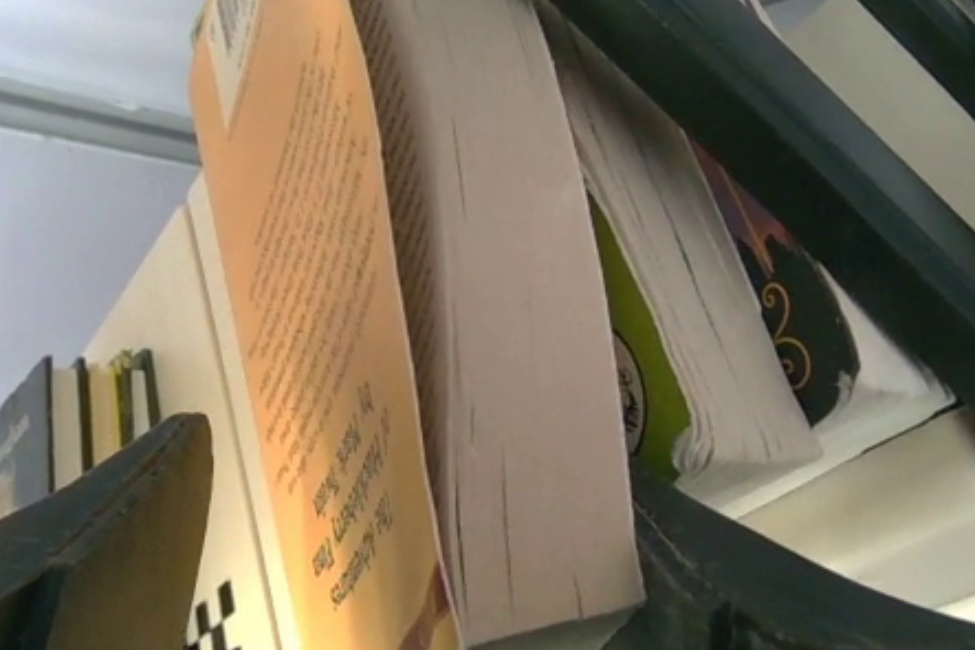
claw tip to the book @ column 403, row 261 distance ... 4.3 centimetres
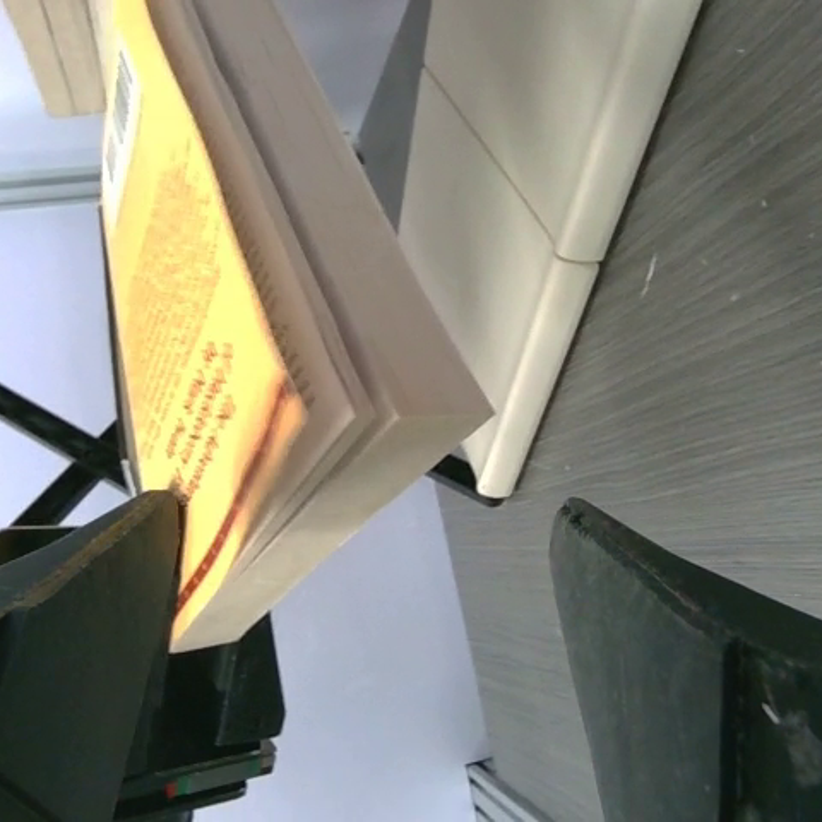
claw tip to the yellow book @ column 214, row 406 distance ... 4.4 centimetres
